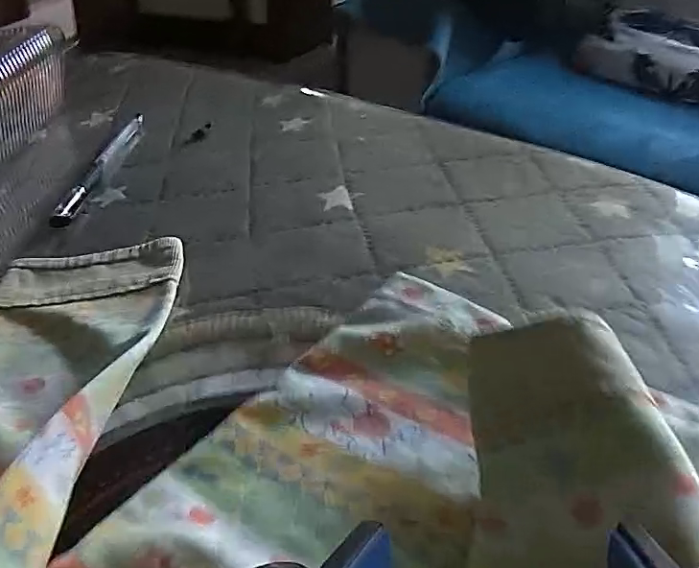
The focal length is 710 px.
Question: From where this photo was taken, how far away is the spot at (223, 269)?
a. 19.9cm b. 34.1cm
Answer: b

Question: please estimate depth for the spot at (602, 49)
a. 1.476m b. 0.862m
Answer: a

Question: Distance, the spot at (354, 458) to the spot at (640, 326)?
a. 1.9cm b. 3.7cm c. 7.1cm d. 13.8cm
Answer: d

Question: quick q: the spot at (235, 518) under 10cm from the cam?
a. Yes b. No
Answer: b

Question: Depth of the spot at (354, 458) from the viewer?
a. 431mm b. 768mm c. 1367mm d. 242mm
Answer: d

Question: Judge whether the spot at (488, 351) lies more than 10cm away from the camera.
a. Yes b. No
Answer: a

